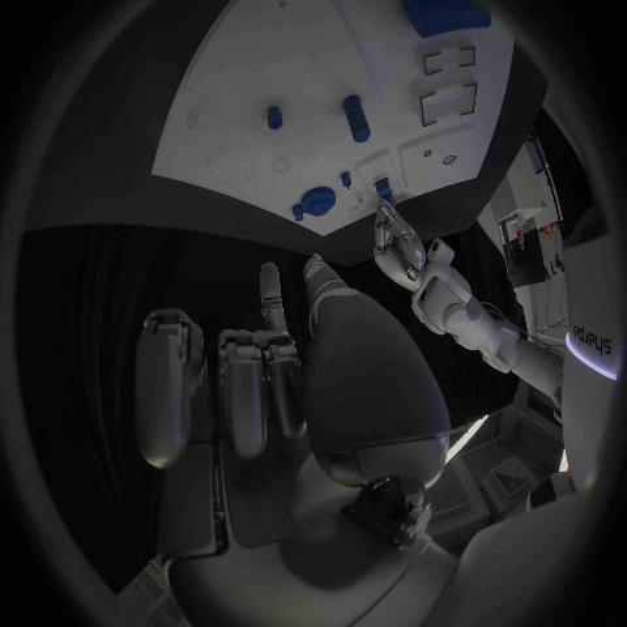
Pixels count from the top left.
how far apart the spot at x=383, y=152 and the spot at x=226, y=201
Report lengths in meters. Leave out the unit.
0.239
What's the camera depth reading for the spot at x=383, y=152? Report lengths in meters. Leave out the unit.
0.190
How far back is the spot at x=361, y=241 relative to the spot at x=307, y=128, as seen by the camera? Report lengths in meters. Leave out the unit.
0.401
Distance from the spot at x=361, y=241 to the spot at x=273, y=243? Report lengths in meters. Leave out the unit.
0.284
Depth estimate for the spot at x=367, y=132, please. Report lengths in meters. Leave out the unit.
0.114
